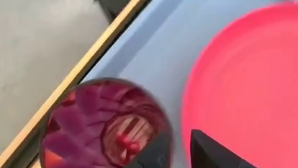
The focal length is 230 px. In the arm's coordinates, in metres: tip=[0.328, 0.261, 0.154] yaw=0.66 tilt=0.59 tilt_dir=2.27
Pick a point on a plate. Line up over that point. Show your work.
Plate: at (284, 91)
Going straight down, the gripper lands at: (171, 151)
Gap right in the image ≈ 0.117 m
Gap up in the image ≈ 0.059 m
Image right, in the arm's axes = (cos(yaw), sin(yaw)) = (cos(0.66), sin(0.66)) = (0.790, 0.613)
Image up, in the arm's axes = (-sin(yaw), cos(yaw)) = (-0.613, 0.790)
Move = gap right × image right + gap up × image up = 0.117 × (0.790, 0.613) + 0.059 × (-0.613, 0.790) = (0.056, 0.118) m
New position = tip + move = (0.328, 0.261) + (0.056, 0.118) = (0.384, 0.379) m
Distance to move = √(0.056² + 0.118²) = 0.131 m
Lined up already (within 0.02 m)? 0.131 ≥ 0.02, so no
